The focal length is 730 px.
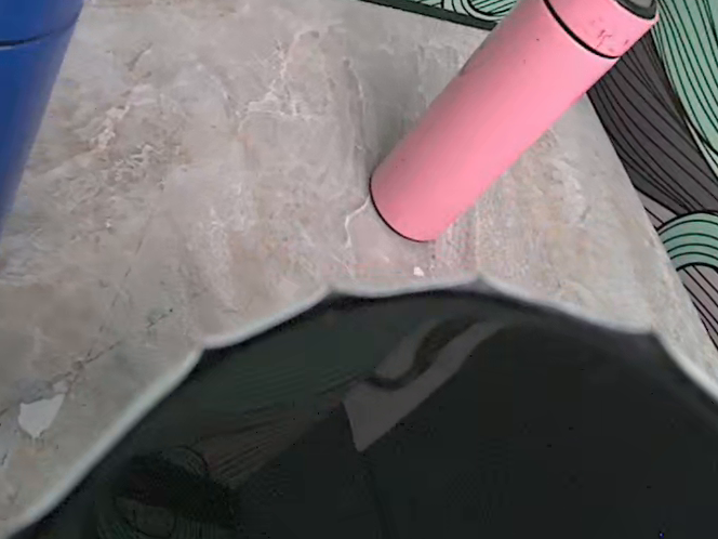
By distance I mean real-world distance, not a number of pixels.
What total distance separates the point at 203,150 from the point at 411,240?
0.155 meters

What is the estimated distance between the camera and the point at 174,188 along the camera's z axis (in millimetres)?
441

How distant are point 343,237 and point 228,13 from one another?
0.185 m

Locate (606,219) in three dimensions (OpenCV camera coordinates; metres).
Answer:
(0.233, -0.045, 0.663)

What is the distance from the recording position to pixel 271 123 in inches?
19.83

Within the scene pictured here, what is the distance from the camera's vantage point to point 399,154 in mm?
492

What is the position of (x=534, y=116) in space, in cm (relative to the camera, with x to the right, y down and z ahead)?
(10.5, -8.5, 41.7)

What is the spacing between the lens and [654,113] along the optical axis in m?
0.760

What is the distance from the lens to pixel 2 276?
14.59 inches

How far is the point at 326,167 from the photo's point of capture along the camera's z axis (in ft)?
1.675

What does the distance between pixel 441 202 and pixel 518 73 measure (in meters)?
0.113

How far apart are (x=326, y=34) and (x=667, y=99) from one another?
40.1 cm

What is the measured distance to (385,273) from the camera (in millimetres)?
493

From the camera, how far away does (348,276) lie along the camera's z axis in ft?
1.559

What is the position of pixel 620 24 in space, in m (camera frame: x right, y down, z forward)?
(0.139, -0.121, 0.361)

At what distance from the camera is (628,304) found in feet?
2.043
